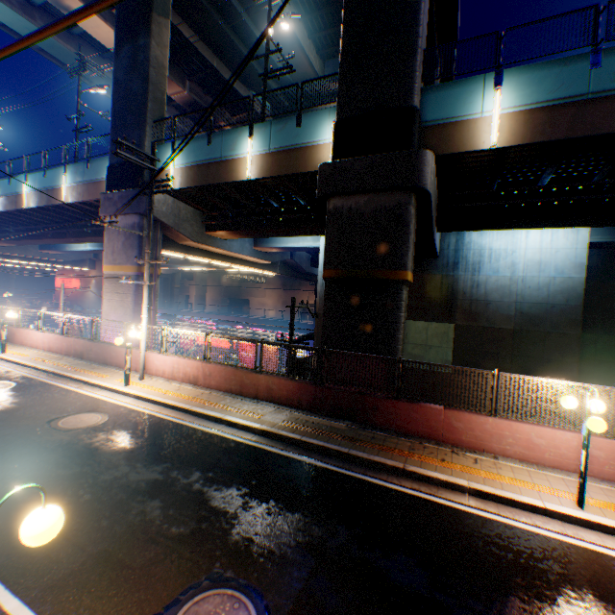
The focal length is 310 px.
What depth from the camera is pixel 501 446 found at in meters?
8.17

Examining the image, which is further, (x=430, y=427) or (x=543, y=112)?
(x=543, y=112)

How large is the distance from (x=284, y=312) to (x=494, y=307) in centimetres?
4573

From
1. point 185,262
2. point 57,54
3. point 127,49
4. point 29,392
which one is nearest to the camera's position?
point 29,392

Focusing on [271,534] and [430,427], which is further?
[430,427]

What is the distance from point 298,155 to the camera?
13406mm

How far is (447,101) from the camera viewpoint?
10891 millimetres

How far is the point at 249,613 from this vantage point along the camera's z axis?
394 centimetres

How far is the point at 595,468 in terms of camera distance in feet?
24.2

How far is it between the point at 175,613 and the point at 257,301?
6070cm

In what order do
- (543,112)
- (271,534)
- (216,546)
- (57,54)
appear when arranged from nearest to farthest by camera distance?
(216,546), (271,534), (543,112), (57,54)

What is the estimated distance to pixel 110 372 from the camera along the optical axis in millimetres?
13969

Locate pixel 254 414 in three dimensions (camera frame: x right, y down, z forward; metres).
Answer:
(-1.74, 3.49, 10.02)

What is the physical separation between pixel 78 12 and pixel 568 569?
847cm

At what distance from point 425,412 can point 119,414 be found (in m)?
9.52

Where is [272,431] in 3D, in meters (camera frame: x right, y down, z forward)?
(-1.01, 3.59, 8.87)

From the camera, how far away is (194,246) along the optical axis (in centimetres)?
2088

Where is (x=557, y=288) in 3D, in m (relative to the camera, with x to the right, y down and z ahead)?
(13.55, -1.01, 16.64)

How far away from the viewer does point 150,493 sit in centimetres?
614

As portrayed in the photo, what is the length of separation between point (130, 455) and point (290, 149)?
12702mm

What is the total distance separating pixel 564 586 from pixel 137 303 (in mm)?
18495

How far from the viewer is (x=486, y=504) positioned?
647 centimetres

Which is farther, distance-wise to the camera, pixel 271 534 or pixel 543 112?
pixel 543 112
